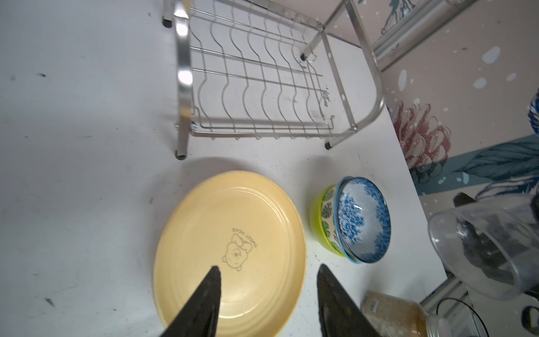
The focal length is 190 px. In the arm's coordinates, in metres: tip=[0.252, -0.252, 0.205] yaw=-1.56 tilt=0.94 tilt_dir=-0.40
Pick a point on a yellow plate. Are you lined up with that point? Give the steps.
Yellow plate: pixel (234, 227)
Going straight down, the gripper lands at: (201, 256)
Error right in the picture ≈ 0.040 m
Error up in the picture ≈ 0.033 m
Picture right, in the arm's axes = (cos(yaw), sin(yaw)) = (cos(-1.56), sin(-1.56)) = (0.011, -1.000)
Picture up, in the arm's axes = (-sin(yaw), cos(yaw)) = (1.000, 0.011)
Move = error right · picture right + error up · picture up = 0.040 · (0.011, -1.000) + 0.033 · (1.000, 0.011) = (0.033, -0.040) m
New position = tip + move = (0.252, -0.252) + (0.033, -0.040) = (0.285, -0.292) m
Distance to move = √(0.033² + (-0.040)²) = 0.052 m
Lined up (within 0.02 m)? 0.052 ≥ 0.02, so no
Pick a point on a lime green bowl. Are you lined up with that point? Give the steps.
Lime green bowl: pixel (315, 214)
Going straight down, the gripper lands at: (201, 256)
Error right in the picture ≈ 0.168 m
Error up in the picture ≈ 0.053 m
Picture right, in the arm's axes = (cos(yaw), sin(yaw)) = (cos(-1.56), sin(-1.56)) = (0.011, -1.000)
Picture up, in the arm's axes = (-sin(yaw), cos(yaw)) = (1.000, 0.011)
Move = error right · picture right + error up · picture up = 0.168 · (0.011, -1.000) + 0.053 · (1.000, 0.011) = (0.055, -0.167) m
New position = tip + move = (0.252, -0.252) + (0.055, -0.167) = (0.307, -0.419) m
Distance to move = √(0.055² + (-0.167)²) = 0.176 m
Lined up (within 0.02 m)? 0.176 ≥ 0.02, so no
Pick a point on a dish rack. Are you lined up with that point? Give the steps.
Dish rack: pixel (261, 84)
Going straight down, the gripper lands at: (201, 256)
Error right in the picture ≈ 0.088 m
Error up in the picture ≈ 0.297 m
Picture right, in the arm's axes = (cos(yaw), sin(yaw)) = (cos(-1.56), sin(-1.56)) = (0.011, -1.000)
Picture up, in the arm's axes = (-sin(yaw), cos(yaw)) = (1.000, 0.011)
Move = error right · picture right + error up · picture up = 0.088 · (0.011, -1.000) + 0.297 · (1.000, 0.011) = (0.298, -0.085) m
New position = tip + move = (0.252, -0.252) + (0.298, -0.085) = (0.550, -0.337) m
Distance to move = √(0.298² + (-0.085)²) = 0.310 m
Lined up (within 0.02 m)? 0.310 ≥ 0.02, so no
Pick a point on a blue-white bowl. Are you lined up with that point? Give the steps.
Blue-white bowl: pixel (362, 214)
Going straight down, the gripper lands at: (201, 256)
Error right in the picture ≈ 0.263 m
Error up in the picture ≈ 0.056 m
Picture right, in the arm's axes = (cos(yaw), sin(yaw)) = (cos(-1.56), sin(-1.56)) = (0.011, -1.000)
Picture up, in the arm's axes = (-sin(yaw), cos(yaw)) = (1.000, 0.011)
Move = error right · picture right + error up · picture up = 0.263 · (0.011, -1.000) + 0.056 · (1.000, 0.011) = (0.059, -0.262) m
New position = tip + move = (0.252, -0.252) + (0.059, -0.262) = (0.311, -0.514) m
Distance to move = √(0.059² + (-0.262)²) = 0.269 m
Lined up (within 0.02 m)? 0.269 ≥ 0.02, so no
